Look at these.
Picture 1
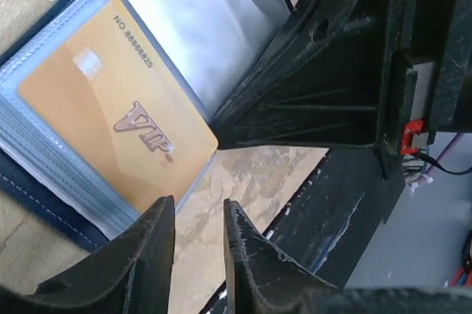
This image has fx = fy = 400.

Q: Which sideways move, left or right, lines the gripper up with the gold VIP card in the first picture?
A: Left.
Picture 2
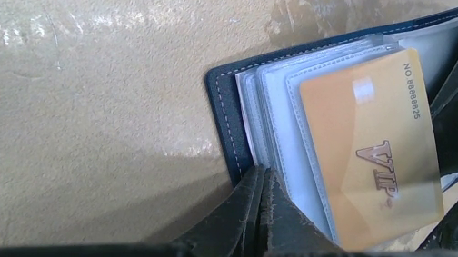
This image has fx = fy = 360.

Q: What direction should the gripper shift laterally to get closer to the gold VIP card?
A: Right.
